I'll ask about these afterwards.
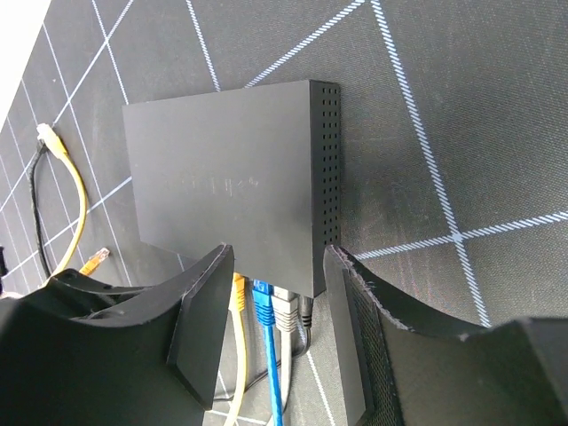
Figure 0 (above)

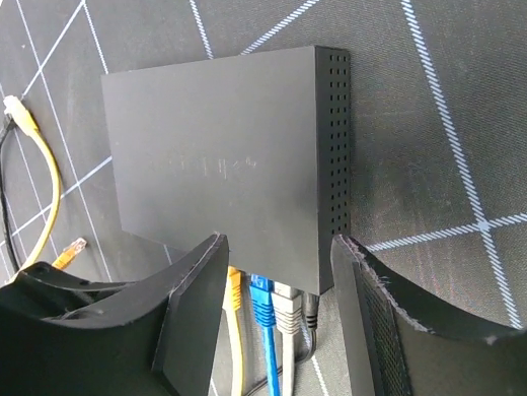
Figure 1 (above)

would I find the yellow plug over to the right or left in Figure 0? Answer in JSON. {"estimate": "left"}
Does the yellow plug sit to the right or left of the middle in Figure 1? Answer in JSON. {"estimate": "left"}
